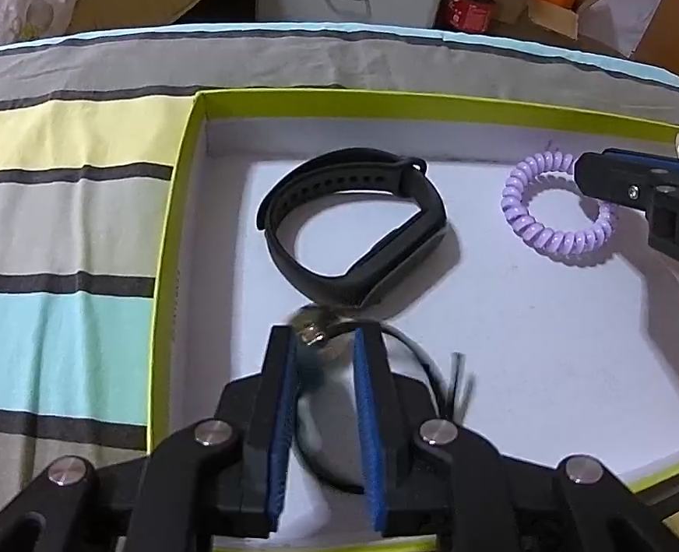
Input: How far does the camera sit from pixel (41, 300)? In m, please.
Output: 0.146 m
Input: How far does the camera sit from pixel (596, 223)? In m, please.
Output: 0.189 m
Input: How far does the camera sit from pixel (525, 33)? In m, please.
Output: 0.972 m
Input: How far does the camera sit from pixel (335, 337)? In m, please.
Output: 0.146 m
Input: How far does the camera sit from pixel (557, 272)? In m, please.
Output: 0.180 m
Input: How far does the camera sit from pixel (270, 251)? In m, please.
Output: 0.157 m
